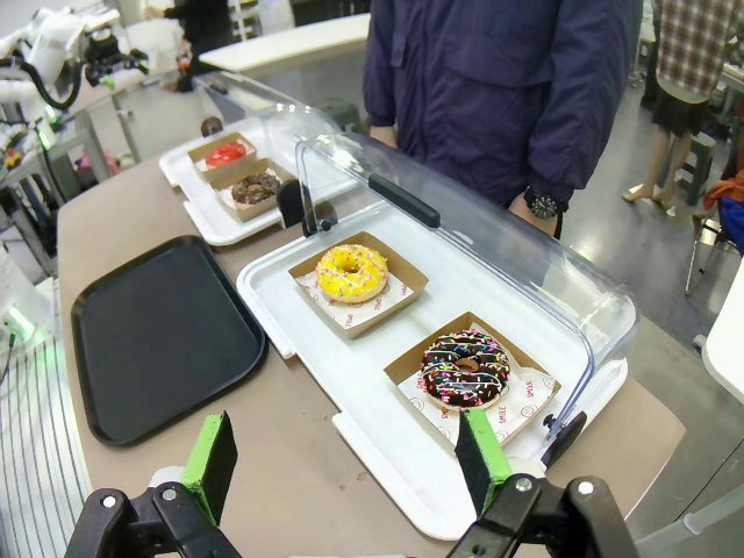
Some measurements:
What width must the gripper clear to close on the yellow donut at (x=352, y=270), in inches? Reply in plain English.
The span of the yellow donut at (x=352, y=270) from edge to edge is 3.4 in.
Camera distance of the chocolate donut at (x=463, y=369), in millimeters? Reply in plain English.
From the viewpoint of this photo, the chocolate donut at (x=463, y=369) is 409 mm away.
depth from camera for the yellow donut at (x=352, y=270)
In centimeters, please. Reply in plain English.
The yellow donut at (x=352, y=270) appears at a camera distance of 53.3 cm.
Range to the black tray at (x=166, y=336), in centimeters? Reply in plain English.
Relative to the camera, the black tray at (x=166, y=336) sits at a depth of 51.9 cm.
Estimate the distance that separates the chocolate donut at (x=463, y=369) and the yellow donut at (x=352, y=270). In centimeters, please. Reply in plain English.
The estimated distance from the yellow donut at (x=352, y=270) to the chocolate donut at (x=463, y=369) is 19.8 cm.
